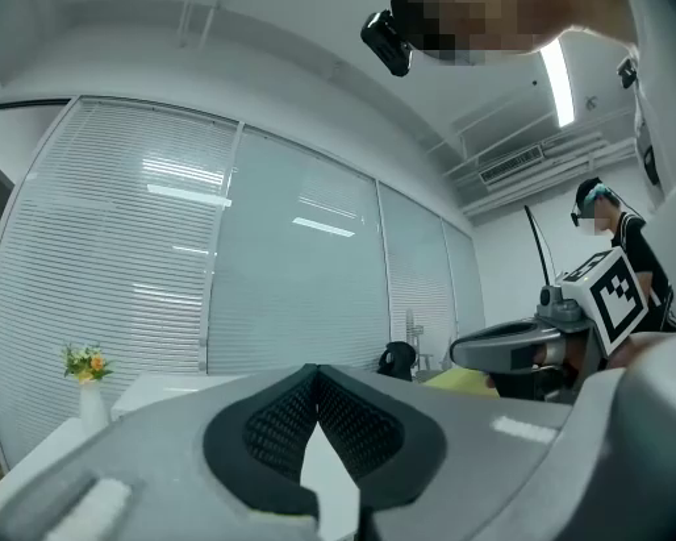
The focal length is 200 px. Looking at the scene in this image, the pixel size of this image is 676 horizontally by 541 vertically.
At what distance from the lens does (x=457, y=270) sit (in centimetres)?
218.9

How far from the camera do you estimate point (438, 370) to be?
62.81 inches

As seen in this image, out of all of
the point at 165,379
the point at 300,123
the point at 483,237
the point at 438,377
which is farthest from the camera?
the point at 483,237

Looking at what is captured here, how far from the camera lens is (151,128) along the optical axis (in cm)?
62.4

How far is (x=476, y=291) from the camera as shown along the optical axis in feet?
8.33

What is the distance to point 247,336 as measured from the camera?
748 mm

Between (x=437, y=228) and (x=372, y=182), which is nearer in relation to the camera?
(x=372, y=182)

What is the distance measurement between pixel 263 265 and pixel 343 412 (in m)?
0.85

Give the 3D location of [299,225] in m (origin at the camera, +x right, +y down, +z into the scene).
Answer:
(-0.202, -0.239, 1.020)

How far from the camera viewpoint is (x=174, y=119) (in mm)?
703

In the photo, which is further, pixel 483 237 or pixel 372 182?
pixel 483 237

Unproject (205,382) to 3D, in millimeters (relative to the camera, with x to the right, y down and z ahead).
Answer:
(-373, 328, 450)

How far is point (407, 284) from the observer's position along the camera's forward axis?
1494mm

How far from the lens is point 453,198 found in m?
2.73

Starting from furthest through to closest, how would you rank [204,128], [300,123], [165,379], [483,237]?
[483,237]
[300,123]
[204,128]
[165,379]

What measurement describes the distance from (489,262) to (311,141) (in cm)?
302.2

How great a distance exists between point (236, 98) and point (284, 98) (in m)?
0.40

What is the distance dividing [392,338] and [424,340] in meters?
0.42

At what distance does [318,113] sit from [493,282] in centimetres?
311.6

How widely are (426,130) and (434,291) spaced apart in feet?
6.89

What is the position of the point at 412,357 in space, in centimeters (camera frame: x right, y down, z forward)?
(47.3, 53.8, 116.5)

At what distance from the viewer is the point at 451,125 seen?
6.579 feet

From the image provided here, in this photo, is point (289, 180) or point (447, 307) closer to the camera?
point (289, 180)
